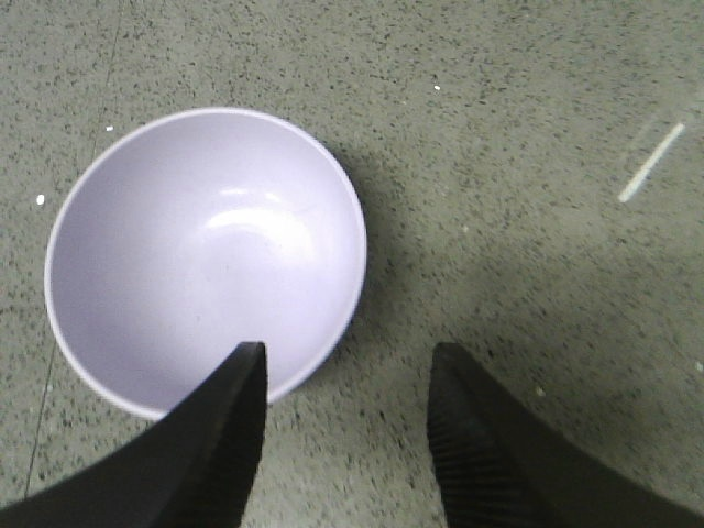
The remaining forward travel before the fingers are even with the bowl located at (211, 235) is 16.1 centimetres.
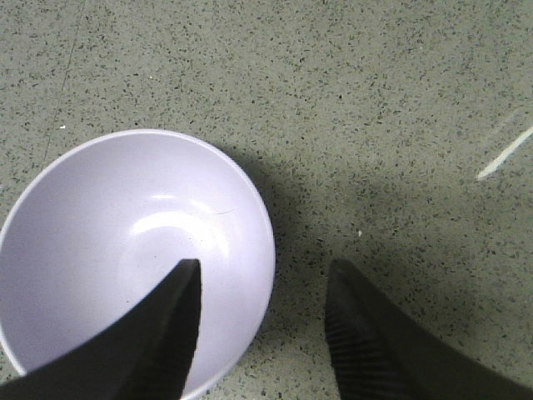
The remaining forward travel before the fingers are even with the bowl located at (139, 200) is 12.5 centimetres.
